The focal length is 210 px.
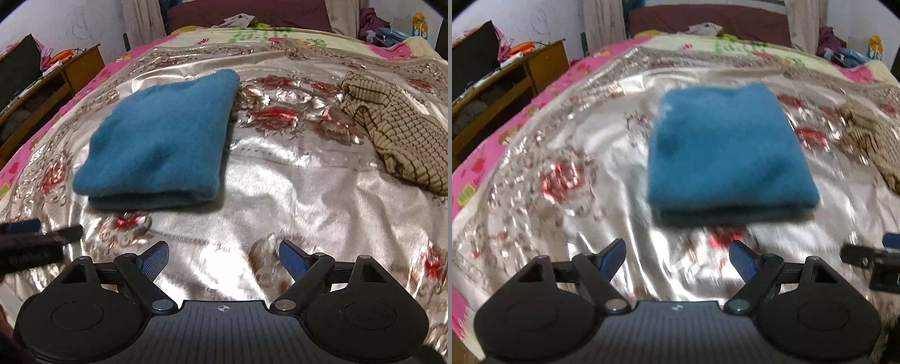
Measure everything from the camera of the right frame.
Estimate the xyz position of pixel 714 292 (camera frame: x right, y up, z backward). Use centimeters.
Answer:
(3.8, -10.2, -19.7)

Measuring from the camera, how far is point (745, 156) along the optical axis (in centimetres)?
23.5

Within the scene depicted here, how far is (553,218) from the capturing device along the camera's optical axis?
0.25 meters

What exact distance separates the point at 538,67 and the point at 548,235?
1.22 meters

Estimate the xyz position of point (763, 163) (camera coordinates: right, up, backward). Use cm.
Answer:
(10.1, 3.5, -22.8)

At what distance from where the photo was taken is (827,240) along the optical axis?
0.22 metres

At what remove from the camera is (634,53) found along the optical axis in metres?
0.73

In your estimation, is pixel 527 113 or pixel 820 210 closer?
pixel 820 210

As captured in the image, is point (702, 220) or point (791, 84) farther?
point (791, 84)

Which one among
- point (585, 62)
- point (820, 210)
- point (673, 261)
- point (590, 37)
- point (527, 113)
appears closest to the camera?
point (673, 261)

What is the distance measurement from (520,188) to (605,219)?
0.662 ft

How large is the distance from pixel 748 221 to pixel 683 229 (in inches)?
3.16

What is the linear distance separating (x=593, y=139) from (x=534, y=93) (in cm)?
105.1

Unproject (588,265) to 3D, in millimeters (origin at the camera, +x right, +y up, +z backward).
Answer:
(-41, -33, -85)

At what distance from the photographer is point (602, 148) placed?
1.046ft

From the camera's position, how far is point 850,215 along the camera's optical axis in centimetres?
23.7

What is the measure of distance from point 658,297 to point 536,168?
310 mm

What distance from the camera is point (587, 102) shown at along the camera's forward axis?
0.46m

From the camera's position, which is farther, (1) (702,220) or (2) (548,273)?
(1) (702,220)

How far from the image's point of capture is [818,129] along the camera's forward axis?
37.2 centimetres

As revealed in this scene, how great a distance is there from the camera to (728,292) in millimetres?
196

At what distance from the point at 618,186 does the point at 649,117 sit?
0.553 feet

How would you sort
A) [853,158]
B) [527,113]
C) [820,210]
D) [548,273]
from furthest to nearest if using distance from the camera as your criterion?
[527,113] → [853,158] → [820,210] → [548,273]
